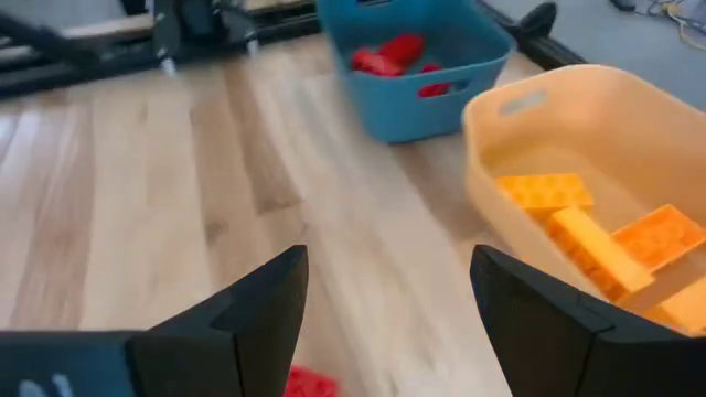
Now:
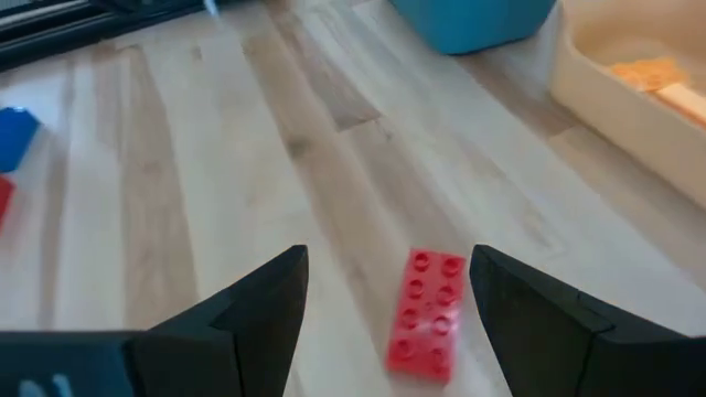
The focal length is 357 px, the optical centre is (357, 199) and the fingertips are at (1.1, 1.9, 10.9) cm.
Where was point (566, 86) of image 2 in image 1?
[471, 198]
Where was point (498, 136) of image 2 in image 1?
[411, 236]
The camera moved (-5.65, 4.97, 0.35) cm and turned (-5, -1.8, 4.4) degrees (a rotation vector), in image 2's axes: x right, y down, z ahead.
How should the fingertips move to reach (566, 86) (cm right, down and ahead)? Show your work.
In image 1: (471, 198)
Lens distortion: small
Corrected for the turn = (471, 198) rotated by (5, 1.8, -4.4) degrees = (482, 157)
Disparity in x = 482 - 566 = -84 px
Pixels from centre = 482 - 357 = 125 px
Depth = (focal length * move right - pixels from centre * move ahead) / disparity = (357 * (-5.65) - 125 * 0.35) / (-84) = (-2017.05 - 43.75) / (-84) = -2060.8 / (-84) = 24.5 cm
Right of the camera: about 14.5 cm
Down from the camera: about -7.9 cm
Offset = (right, down, depth) - fingertips = (14.5, -7.9, 24.5) - (1.1, 1.9, 10.9) = (13.4, -9.8, 13.6) cm
Between the fingers? no
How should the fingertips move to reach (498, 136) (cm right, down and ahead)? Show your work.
In image 1: (411, 236)
Lens distortion: small
Corrected for the turn = (411, 236) rotated by (5, 1.8, -4.4) degrees = (424, 200)
Disparity in x = 424 - 498 = -74 px
Pixels from centre = 424 - 357 = 67 px
Depth = (focal length * move right - pixels from centre * move ahead) / disparity = (357 * (-5.65) - 67 * 0.35) / (-74) = (-2017.05 - 23.45) / (-74) = -2040.5 / (-74) = 27.6 cm
Right of the camera = (x - centre x) * depth / focal length = (498 - 357) * 27.6 / 357 = 10.9 cm
Down from the camera = (y - centre y) * depth / focal length = (136 - 199) * 27.6 / 357 = -4.9 cm
Offset = (right, down, depth) - fingertips = (10.9, -4.9, 27.6) - (1.1, 1.9, 10.9) = (9.8, -6.8, 16.7) cm
Between the fingers? no
